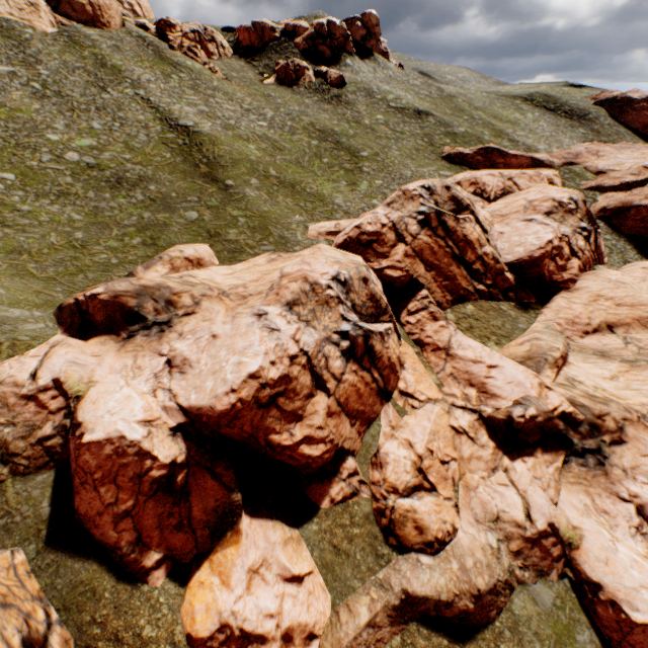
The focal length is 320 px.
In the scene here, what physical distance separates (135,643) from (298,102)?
63728mm

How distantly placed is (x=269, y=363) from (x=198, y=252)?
14811 mm

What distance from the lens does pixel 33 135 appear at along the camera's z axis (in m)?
31.1

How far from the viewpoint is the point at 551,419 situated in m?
19.9

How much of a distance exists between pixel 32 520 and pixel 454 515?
66.8ft

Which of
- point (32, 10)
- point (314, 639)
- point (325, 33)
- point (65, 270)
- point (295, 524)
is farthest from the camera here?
point (325, 33)

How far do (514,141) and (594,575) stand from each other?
62.8m

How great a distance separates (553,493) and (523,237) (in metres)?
23.6

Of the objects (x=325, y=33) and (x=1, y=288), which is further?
(x=325, y=33)

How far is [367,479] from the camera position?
18.5 m

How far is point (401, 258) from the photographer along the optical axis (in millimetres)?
27219

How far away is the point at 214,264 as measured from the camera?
2731cm

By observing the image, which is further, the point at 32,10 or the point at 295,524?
the point at 32,10

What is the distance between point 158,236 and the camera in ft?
92.9

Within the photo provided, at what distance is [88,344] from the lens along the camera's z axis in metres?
19.5

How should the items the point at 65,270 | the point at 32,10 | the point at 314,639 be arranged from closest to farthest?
1. the point at 314,639
2. the point at 65,270
3. the point at 32,10

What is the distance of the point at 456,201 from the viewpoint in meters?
30.7

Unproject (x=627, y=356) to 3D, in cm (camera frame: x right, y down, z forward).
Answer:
(2316, 251, 2475)

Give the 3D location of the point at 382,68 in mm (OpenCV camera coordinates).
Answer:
(11814, -51881, 65750)

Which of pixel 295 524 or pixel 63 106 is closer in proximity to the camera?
pixel 295 524

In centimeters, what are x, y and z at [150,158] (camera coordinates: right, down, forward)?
(-1826, -1740, 3406)

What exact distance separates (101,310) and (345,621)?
2099cm

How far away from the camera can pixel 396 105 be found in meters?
57.4
